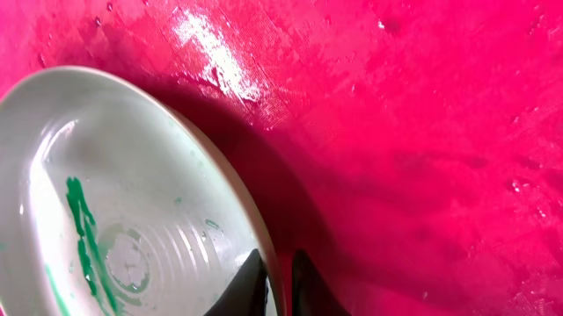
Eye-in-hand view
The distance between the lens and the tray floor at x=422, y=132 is 8.2 centimetres.
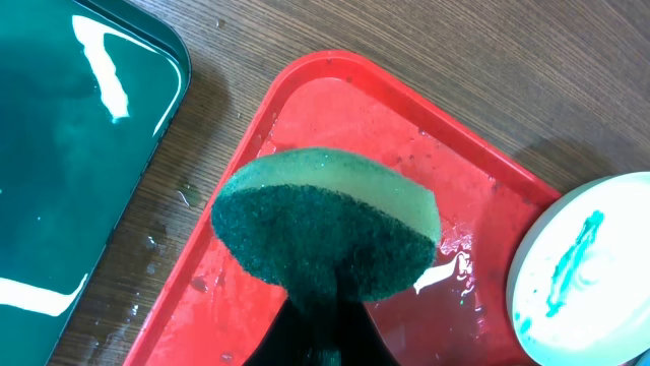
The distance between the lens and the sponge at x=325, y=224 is 7.4 centimetres.
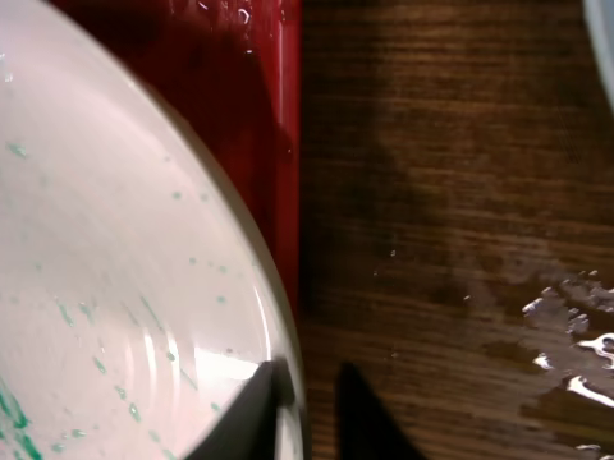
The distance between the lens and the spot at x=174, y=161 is 9.4 centimetres.
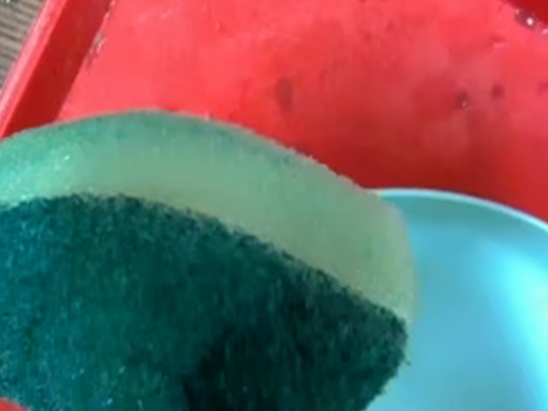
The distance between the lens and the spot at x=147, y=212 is 6.8 centimetres.
